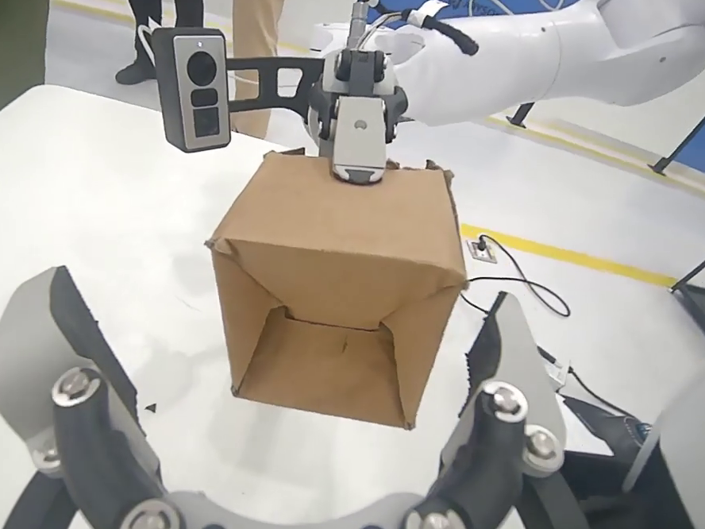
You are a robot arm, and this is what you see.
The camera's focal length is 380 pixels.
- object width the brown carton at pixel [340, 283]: 7.5 centimeters
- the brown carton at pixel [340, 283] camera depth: 12.5 centimeters
